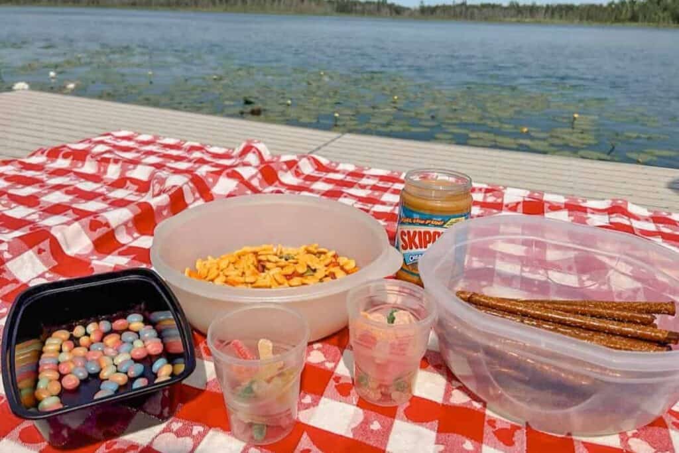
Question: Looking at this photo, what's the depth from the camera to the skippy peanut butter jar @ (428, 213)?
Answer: 62.9 cm.

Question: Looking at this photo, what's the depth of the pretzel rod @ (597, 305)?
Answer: 56.9 cm.

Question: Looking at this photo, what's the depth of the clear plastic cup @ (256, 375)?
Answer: 49.5 cm.

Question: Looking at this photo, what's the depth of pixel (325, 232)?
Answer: 75.3 cm.

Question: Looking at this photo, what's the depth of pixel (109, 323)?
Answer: 59.2 cm.

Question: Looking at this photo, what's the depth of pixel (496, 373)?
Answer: 52.7 cm.

